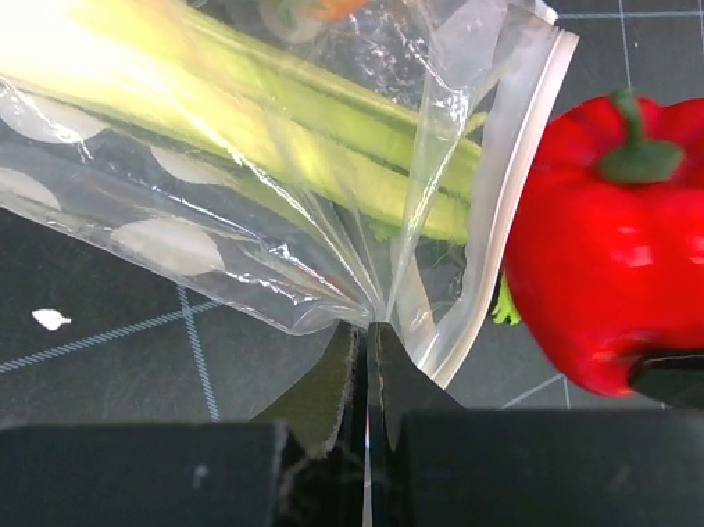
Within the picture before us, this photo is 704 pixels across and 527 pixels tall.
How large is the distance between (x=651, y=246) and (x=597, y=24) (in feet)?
0.91

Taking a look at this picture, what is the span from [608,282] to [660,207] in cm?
2.1

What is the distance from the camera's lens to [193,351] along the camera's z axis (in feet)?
0.72

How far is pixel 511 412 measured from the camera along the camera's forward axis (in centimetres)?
3.5

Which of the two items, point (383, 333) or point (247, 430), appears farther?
point (383, 333)

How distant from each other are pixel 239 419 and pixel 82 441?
8.09 inches

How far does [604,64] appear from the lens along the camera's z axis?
0.34 m

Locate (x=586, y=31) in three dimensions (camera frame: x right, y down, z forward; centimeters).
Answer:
(14.8, -14.6, 33.4)

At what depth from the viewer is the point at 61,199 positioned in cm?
17.3

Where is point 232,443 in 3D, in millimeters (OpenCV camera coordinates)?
(-7, 11, 34)

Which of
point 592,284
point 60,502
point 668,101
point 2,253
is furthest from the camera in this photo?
point 668,101

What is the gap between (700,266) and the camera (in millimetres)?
118

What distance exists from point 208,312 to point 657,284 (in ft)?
0.54

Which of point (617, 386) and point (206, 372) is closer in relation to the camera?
point (617, 386)

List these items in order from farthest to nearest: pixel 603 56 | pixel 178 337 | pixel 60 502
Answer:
pixel 603 56
pixel 178 337
pixel 60 502

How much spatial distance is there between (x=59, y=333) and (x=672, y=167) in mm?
200

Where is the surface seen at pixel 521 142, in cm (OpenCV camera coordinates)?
(3.9, -2.8, 12.5)

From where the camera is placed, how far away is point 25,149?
16.6 centimetres

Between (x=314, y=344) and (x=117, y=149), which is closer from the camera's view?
(x=117, y=149)

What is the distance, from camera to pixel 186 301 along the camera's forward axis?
0.714 feet

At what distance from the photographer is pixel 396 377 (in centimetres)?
10.1

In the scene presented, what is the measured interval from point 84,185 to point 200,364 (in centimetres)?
8.4

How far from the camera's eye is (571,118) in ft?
0.49
